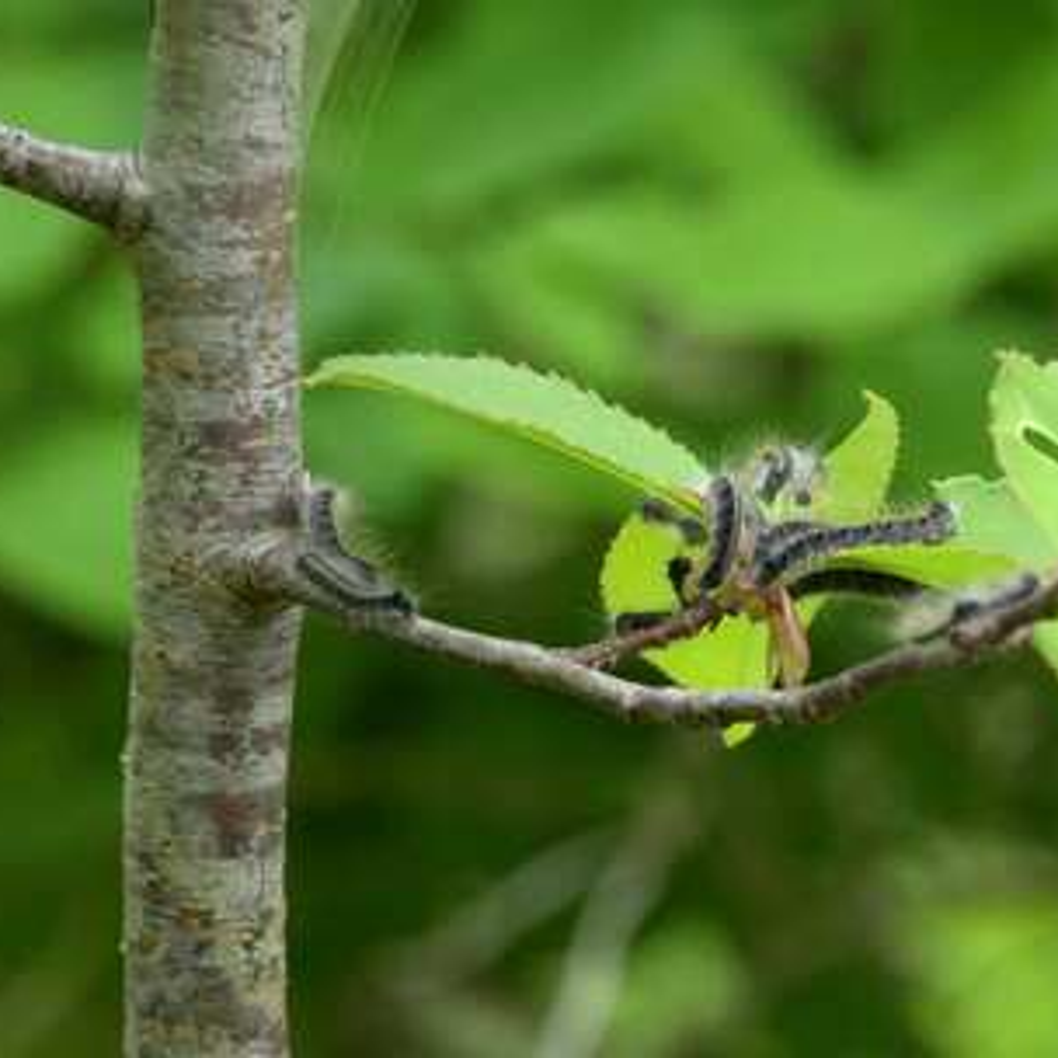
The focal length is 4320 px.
Prompt: What is the true 3D distance from the horizontal branch @ (725, 701) to the hairy caterpillar @ (847, 537) in centimetres? Return JSON.
Response: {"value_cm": 2.9}

Prompt: How much distance separates the camera from the horizontal branch @ (725, 701) in centimetres? Return JSON.
Response: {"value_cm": 53.2}

Prompt: What's the distance to the spot at pixel (669, 502) from the camera position in centimetres? Return JSON.
Response: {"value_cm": 57.2}

Prompt: Measure the spot at pixel (976, 544) to the spot at pixel (255, 311), straight line. (in centimetres) Return JSON.
Response: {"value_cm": 9.8}

Prompt: Estimate the distance from the camera to the hairy caterpillar @ (847, 537). (in centimetres) Return JSON.
Response: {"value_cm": 54.7}

Prompt: Under 100 centimeters from the camera, the spot at pixel (255, 311)? Return JSON.
Response: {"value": true}

